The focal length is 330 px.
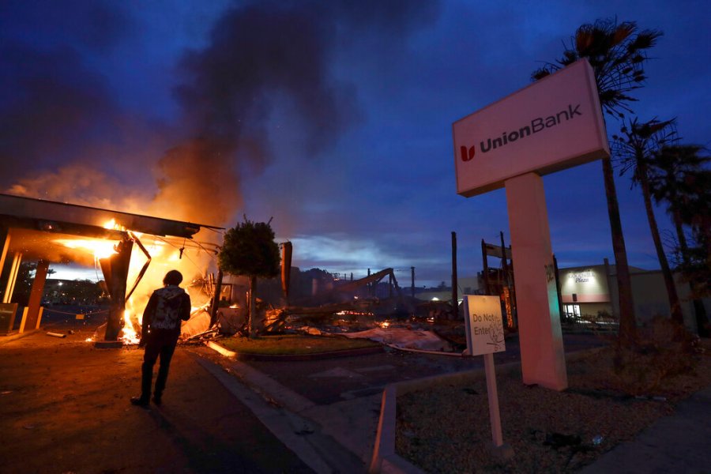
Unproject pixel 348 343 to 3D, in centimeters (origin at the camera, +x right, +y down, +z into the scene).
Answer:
(-21, 325, 1011)

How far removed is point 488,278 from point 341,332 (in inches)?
361

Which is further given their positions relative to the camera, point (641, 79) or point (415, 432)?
point (641, 79)

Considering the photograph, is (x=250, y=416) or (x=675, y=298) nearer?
(x=250, y=416)

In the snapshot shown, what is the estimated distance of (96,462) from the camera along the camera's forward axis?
285cm

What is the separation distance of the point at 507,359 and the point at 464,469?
23.7ft

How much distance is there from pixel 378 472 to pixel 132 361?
7.48m

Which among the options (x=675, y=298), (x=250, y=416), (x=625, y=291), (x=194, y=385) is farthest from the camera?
(x=675, y=298)

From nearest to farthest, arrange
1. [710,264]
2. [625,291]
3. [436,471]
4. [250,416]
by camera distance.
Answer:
[436,471]
[250,416]
[710,264]
[625,291]

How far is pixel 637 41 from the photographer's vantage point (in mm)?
9883

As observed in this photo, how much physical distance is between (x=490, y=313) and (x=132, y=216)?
41.2 ft

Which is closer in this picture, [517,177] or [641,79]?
[517,177]

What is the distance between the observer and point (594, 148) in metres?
4.97

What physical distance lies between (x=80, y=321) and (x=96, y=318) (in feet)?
11.8

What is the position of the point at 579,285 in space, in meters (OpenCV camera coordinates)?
(22.03, 4.78, 32.53)

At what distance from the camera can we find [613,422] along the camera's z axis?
3.64 metres

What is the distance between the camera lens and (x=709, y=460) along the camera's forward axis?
2.77m

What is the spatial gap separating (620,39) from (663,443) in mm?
10850

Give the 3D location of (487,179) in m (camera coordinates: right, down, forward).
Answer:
(2.46, -1.07, 6.20)

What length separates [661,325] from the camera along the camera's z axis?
5.76 m

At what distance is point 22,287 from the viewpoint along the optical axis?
83.8 feet

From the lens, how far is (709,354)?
9.17m

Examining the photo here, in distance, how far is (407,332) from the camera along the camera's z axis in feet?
35.3
